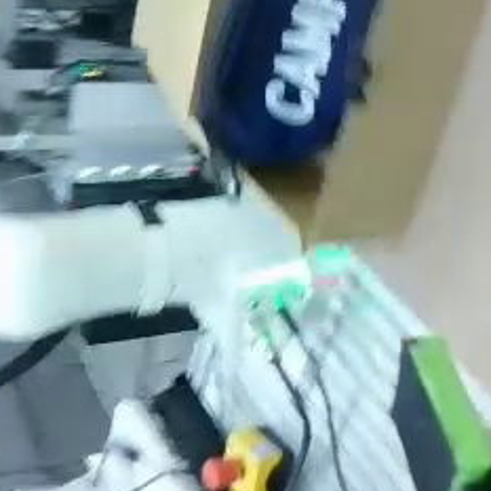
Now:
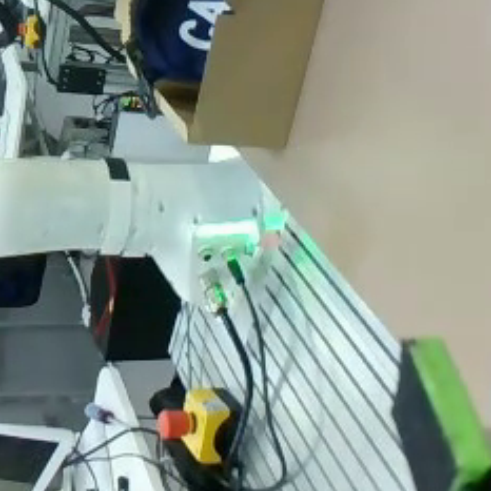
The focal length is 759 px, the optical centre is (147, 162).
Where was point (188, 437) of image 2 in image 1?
[237, 484]
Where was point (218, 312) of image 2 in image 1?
[269, 362]
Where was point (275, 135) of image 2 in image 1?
[390, 224]
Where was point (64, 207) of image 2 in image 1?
[100, 275]
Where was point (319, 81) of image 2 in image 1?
[451, 168]
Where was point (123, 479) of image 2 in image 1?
out of view
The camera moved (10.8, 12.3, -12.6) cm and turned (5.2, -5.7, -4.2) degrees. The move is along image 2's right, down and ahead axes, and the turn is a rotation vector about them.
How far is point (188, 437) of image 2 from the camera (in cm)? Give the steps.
Match in image 1: (237, 484)
Lens distortion: too large to triangulate
Depth by eye: about 93.1 cm
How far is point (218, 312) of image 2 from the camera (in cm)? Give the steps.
Match in image 1: (269, 362)
Lens distortion: too large to triangulate
Depth by eye: about 91.6 cm
